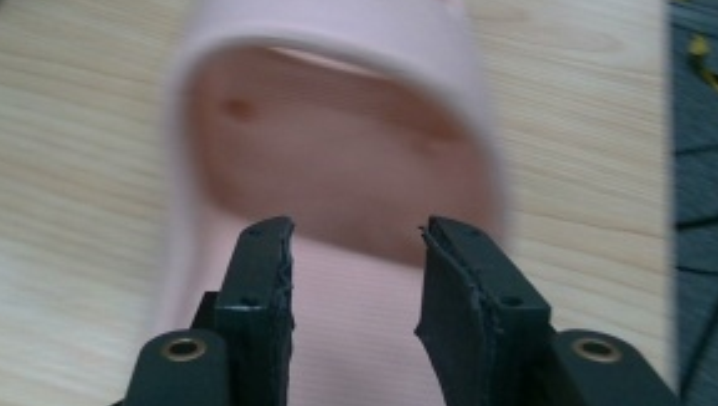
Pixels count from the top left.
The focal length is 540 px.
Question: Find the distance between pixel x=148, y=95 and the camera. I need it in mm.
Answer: Estimated at 197 mm.

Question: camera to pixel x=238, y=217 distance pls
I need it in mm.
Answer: 177 mm from the camera.

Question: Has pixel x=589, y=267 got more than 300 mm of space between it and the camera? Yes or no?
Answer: no

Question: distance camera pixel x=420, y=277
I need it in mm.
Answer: 175 mm, roughly.

